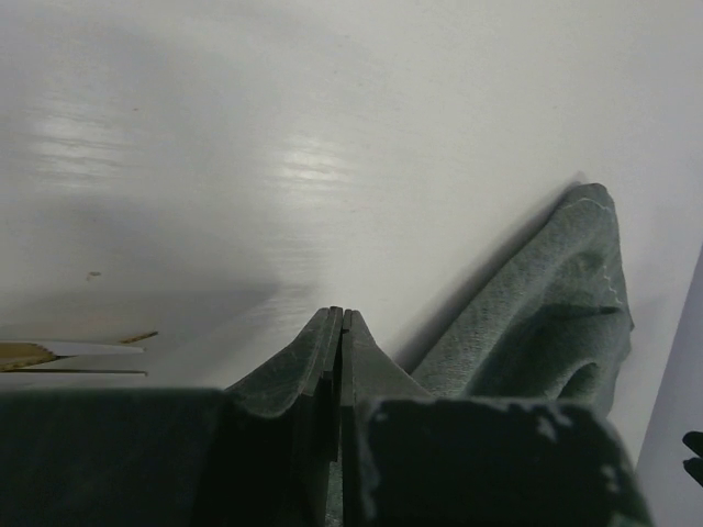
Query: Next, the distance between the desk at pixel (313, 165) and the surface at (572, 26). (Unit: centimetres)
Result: 19.2
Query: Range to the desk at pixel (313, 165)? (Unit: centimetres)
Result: 15.3
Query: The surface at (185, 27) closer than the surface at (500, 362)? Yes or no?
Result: Yes.
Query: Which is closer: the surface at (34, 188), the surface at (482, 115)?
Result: surface at (34, 188)
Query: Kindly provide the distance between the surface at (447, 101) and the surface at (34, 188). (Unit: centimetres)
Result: 15.7
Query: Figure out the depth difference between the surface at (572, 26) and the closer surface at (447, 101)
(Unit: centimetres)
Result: 5.1
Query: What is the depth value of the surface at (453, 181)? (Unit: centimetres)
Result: 20.6
